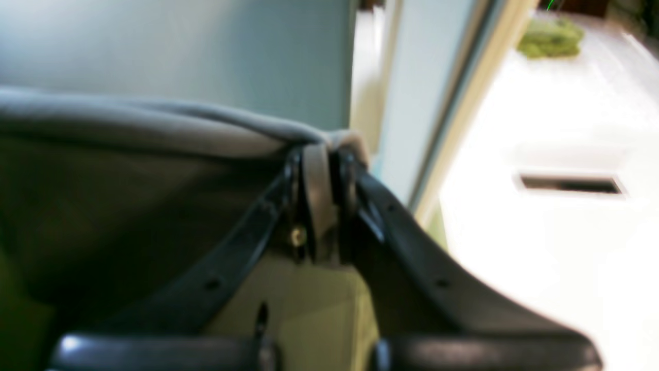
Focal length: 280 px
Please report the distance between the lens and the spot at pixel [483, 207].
0.530 m
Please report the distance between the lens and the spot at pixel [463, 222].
0.506 m
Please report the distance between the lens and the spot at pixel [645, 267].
0.454 m
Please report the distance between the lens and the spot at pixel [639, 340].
0.382 m
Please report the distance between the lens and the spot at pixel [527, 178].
0.585 m
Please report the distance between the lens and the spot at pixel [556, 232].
0.497 m
